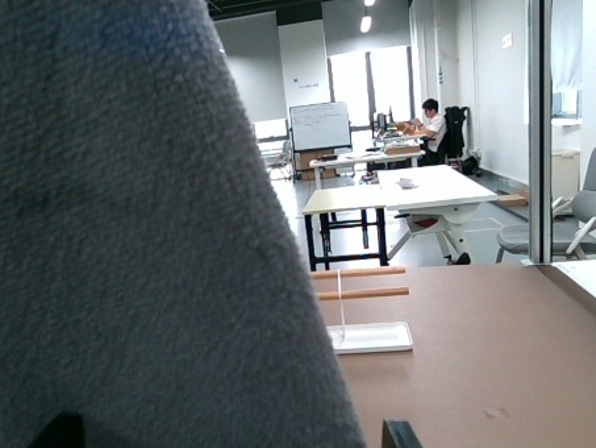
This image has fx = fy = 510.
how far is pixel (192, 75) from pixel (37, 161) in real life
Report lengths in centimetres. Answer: 4.3 cm
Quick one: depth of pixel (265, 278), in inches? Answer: Pixel (265, 278) sits about 5.0 in away.
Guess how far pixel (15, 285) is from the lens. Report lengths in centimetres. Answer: Roughly 12.4 cm from the viewpoint.
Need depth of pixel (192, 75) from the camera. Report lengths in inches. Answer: It's 4.8 in away.
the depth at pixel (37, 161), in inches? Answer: 4.7 in.
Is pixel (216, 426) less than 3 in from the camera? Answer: no
